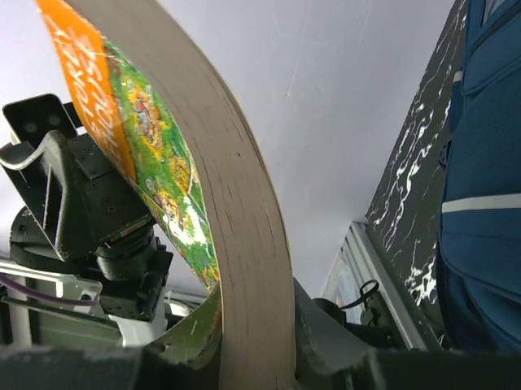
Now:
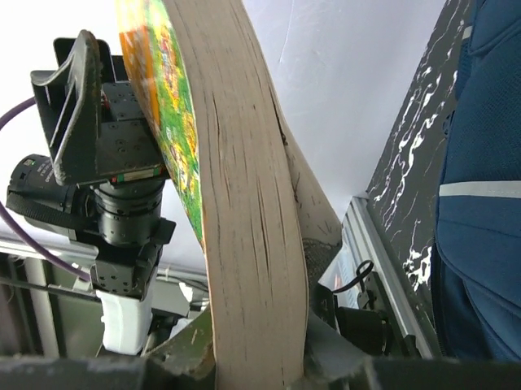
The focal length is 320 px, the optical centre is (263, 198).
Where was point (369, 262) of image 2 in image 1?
[374, 282]
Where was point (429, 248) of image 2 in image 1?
[430, 264]
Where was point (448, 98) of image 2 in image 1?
[442, 131]
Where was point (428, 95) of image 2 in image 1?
[422, 128]
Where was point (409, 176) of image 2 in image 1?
[407, 200]
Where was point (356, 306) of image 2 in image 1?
[361, 324]
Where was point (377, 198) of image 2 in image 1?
[376, 222]
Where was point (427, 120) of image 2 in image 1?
[423, 150]
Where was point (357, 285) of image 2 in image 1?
[361, 304]
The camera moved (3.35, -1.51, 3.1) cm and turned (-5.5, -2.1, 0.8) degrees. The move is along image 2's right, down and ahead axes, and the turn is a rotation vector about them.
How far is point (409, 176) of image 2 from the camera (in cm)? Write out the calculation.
In image 1: (407, 200)
Lens distortion: small
With the camera's turn undone = (407, 200) rotated by (5.5, 2.1, -0.8) degrees = (422, 167)
Parallax in x = 422 - 409 = 13 px
Pixels from centre = 422 - 263 = 159 px
Depth = (focal length * move right - pixels from centre * move ahead) / parallax = (320 * 3.35 - 159 * 3.1) / 13 = (1072 - 492.9) / 13 = 579.1 / 13 = 44.5 cm
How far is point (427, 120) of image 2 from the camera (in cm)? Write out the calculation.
In image 1: (423, 150)
Lens distortion: small
With the camera's turn undone = (423, 150) rotated by (5.5, 2.1, -0.8) degrees = (440, 114)
Parallax in x = 440 - 427 = 13 px
Pixels from centre = 440 - 263 = 177 px
Depth = (focal length * move right - pixels from centre * move ahead) / parallax = (320 * 3.35 - 177 * 3.1) / 13 = (1072 - 548.7) / 13 = 523.3 / 13 = 40.3 cm
